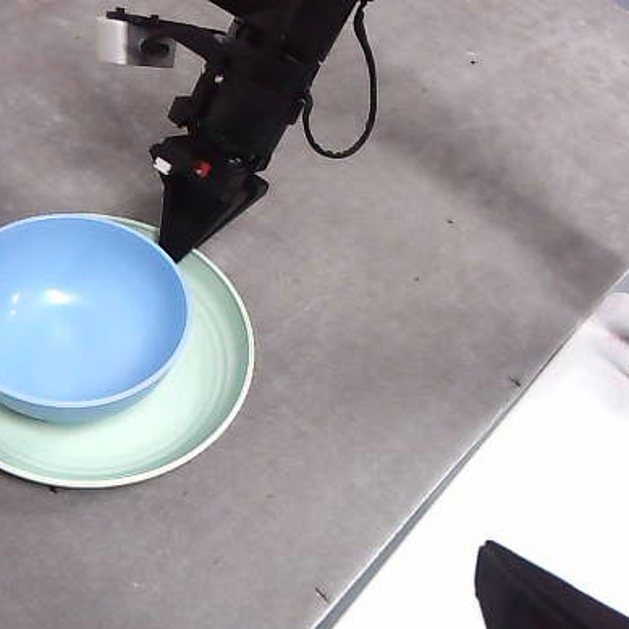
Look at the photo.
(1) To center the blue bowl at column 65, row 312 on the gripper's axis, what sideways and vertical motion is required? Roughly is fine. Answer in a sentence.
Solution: To line the gripper up with the blue bowl at column 65, row 312 in its own frame, it should move 95 mm left and 49 mm down.
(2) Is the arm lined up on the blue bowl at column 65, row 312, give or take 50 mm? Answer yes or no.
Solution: no
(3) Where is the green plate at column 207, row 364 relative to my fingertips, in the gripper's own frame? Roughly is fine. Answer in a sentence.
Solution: It's 3 mm left, 78 mm down and 337 mm forward in the gripper's frame.
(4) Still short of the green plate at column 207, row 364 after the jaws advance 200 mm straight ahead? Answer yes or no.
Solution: yes
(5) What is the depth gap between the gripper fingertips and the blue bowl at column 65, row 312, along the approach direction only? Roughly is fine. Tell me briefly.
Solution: Approx. 354 mm.
